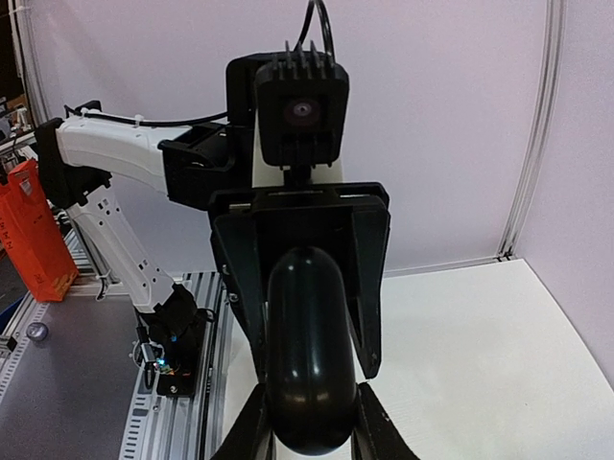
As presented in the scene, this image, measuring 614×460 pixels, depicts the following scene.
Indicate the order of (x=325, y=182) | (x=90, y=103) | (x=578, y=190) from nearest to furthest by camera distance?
(x=325, y=182), (x=90, y=103), (x=578, y=190)

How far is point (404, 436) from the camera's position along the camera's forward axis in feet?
1.32

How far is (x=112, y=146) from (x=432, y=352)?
1.862ft

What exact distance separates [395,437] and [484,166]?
70.5cm

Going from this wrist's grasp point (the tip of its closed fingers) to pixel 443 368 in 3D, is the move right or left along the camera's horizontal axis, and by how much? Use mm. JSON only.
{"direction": "right", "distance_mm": 231}

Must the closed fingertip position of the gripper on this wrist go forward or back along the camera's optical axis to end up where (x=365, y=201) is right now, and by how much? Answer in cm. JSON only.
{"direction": "forward", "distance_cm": 7.5}

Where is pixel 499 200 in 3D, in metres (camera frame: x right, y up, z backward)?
(0.455, 0.068, -0.688)

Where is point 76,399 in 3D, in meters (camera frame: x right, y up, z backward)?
(-0.427, -0.313, -0.441)

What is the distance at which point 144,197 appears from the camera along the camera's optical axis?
0.62 metres

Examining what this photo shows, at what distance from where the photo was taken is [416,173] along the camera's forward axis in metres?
0.63

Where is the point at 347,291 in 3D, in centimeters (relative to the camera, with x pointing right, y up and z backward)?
(1.8, -2.9, -14.8)

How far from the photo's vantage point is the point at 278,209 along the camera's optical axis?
0.529ft

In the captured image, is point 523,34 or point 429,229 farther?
point 429,229

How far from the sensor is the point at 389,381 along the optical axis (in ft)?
1.59

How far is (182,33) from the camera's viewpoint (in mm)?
444

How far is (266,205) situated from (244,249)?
0.099 feet

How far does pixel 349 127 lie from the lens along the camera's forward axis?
22.45 inches

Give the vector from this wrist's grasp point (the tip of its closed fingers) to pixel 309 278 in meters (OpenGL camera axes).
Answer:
(-0.001, 0.038, -0.003)

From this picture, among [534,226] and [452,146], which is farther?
[534,226]

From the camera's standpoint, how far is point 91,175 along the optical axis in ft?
1.17

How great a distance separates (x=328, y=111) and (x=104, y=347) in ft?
2.17

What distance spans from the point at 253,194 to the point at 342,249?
0.06 m

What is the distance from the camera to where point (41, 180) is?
12.80 inches

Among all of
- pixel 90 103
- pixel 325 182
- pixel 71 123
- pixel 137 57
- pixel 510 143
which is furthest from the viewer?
pixel 510 143

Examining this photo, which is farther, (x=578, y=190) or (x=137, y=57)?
(x=578, y=190)

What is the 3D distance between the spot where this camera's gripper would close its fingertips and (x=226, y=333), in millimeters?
540

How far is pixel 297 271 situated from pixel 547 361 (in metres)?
0.62
